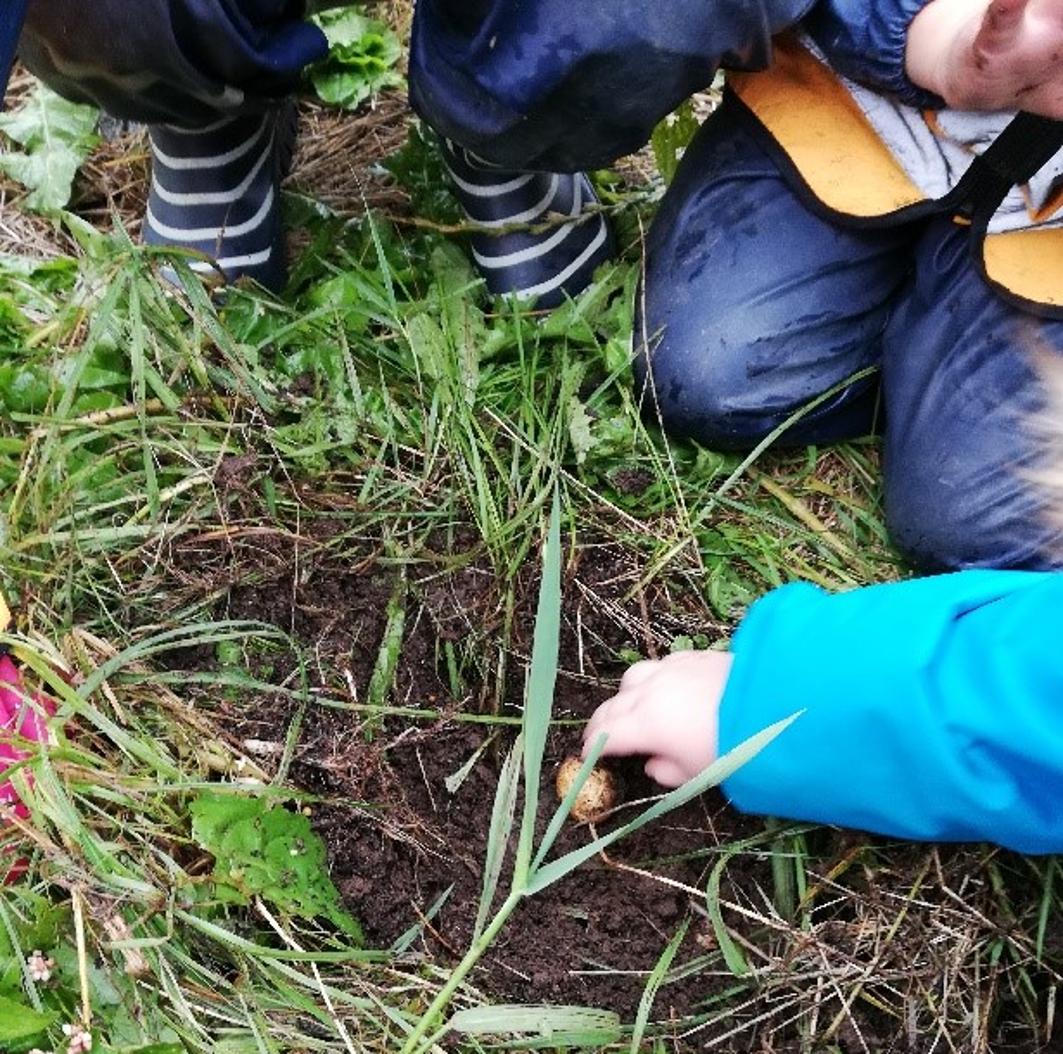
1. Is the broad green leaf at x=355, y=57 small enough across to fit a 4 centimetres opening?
No
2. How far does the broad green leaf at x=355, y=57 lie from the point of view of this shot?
134.9 centimetres
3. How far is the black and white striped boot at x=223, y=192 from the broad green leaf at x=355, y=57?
21.6 centimetres
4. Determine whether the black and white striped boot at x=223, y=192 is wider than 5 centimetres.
Yes
